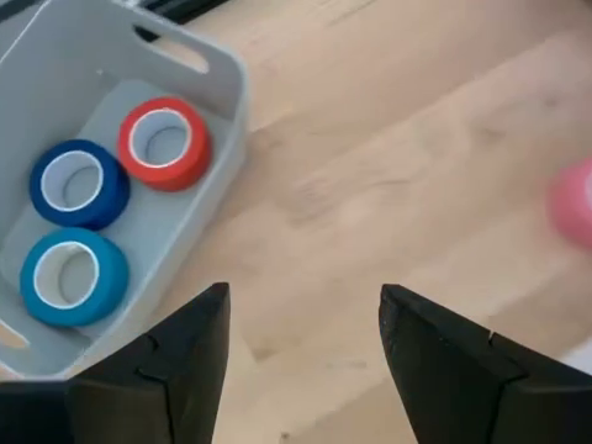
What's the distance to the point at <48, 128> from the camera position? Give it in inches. 10.5in
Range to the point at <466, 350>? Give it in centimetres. 7.0cm
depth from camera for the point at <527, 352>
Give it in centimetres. 7.1cm
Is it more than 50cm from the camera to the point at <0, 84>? No
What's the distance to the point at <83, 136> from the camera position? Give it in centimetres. 28.8cm
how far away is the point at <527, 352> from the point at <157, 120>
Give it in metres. 0.251m
